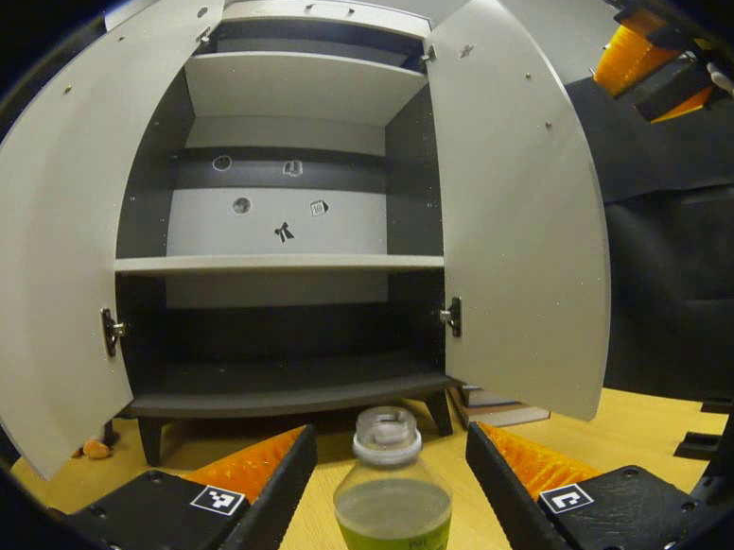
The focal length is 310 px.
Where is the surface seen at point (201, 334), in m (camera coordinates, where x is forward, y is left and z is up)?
(0.516, 0.324, -0.123)

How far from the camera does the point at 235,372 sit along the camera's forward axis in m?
0.444

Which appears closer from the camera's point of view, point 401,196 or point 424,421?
point 424,421

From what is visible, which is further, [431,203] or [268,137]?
[268,137]

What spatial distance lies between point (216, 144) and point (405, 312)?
58.9 centimetres

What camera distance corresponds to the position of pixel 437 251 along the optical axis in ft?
1.514

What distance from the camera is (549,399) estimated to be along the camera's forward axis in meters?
0.237

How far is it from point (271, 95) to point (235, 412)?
0.666 meters

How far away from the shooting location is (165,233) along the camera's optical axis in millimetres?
502

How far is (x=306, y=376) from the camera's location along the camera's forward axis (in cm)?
44.2

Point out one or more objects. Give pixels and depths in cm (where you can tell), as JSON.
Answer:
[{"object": "cabinet", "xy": [281, 264], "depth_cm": 33.5}, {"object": "bottle", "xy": [393, 518]}, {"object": "wooden table", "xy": [640, 423]}]

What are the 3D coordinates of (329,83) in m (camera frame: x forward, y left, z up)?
(0.504, 0.087, 0.450)

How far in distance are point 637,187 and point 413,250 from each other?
3.798 ft

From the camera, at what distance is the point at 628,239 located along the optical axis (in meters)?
0.855

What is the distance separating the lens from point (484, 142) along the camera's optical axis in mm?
337

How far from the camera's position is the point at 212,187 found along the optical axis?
0.561 meters

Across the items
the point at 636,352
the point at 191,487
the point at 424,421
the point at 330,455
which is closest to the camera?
the point at 191,487

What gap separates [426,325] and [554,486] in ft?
1.348
